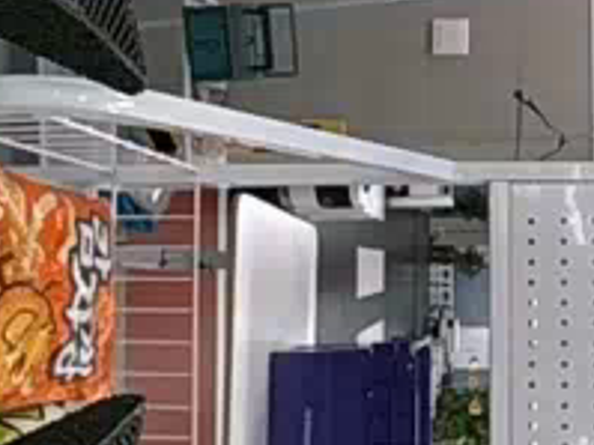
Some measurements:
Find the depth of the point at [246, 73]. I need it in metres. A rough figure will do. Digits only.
1.95

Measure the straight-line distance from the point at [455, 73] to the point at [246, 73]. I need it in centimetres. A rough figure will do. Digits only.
71

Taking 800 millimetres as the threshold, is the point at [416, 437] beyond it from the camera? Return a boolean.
true

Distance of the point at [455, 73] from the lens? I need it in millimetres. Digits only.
2153

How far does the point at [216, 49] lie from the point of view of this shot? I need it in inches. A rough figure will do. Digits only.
74

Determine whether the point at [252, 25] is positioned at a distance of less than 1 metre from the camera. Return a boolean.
false

